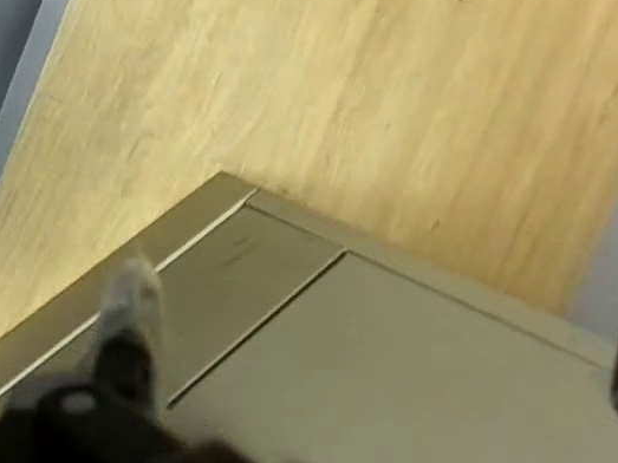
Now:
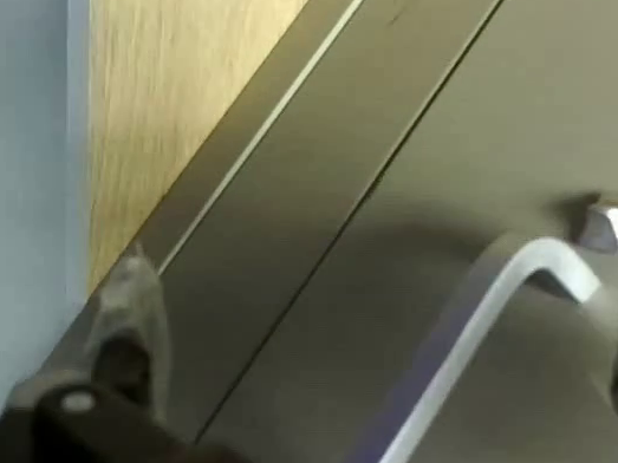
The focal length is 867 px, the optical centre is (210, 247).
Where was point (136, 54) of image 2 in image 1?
[24, 218]
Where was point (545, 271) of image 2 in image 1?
out of view
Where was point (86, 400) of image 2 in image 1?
on the gripper
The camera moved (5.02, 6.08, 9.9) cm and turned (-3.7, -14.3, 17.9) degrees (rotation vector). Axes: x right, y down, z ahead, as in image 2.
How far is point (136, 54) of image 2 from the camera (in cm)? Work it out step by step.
In image 1: (24, 218)
Lens distortion: small
With the camera's turn undone = (24, 218) rotated by (3.7, 14.3, -17.9) degrees = (231, 188)
Shift in y = 188 − 54 = 134 px
Pixels from centre = 188 − 247 = -59 px
Depth = (focal length × move down − pixels from centre × move ahead) / shift = (867 × 6.08 − (-59) × 9.9) / 134 = (5271.36 − (-584.1)) / 134 = 5855.46 / 134 = 43.7 cm
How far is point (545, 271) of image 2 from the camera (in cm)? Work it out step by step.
In image 1: out of view, so can't triangulate
Depth by eye ≈ 22.3 cm
